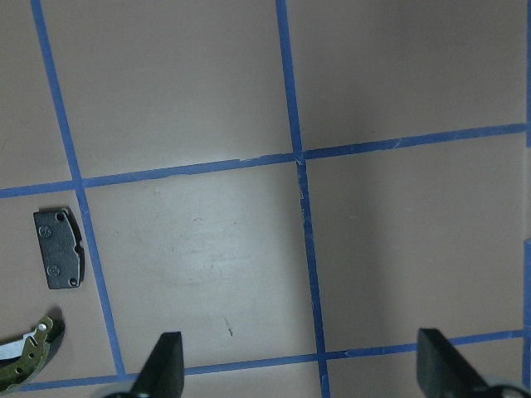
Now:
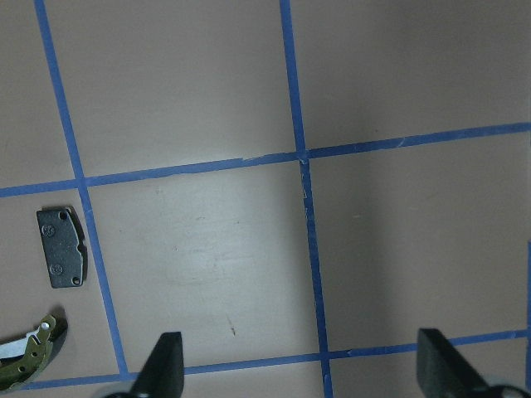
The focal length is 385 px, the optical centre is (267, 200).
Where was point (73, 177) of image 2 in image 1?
[70, 179]
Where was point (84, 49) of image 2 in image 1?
[81, 50]
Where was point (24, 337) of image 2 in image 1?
[21, 338]
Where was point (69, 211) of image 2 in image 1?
[66, 213]
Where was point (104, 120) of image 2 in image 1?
[102, 121]
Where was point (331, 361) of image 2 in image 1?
[328, 361]
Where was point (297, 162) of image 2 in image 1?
[294, 163]
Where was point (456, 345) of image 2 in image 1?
[456, 345]
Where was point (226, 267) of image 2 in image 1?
[223, 268]
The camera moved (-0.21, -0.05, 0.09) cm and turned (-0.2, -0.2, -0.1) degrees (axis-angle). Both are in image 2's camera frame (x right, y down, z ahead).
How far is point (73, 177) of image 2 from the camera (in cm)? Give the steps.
In image 1: (70, 179)
Lens distortion: small
Corrected for the turn = (70, 179) rotated by (0.2, 0.2, 0.1) degrees = (72, 177)
Disparity in x = 72 - 73 = -1 px, too small to triangulate
Depth ~ 41.5 cm
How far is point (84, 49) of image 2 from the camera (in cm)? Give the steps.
In image 1: (81, 50)
Lens distortion: small
Corrected for the turn = (81, 50) rotated by (0.2, 0.2, 0.1) degrees = (83, 48)
Disparity in x = 83 - 84 = -1 px, too small to triangulate
Depth ~ 38.8 cm
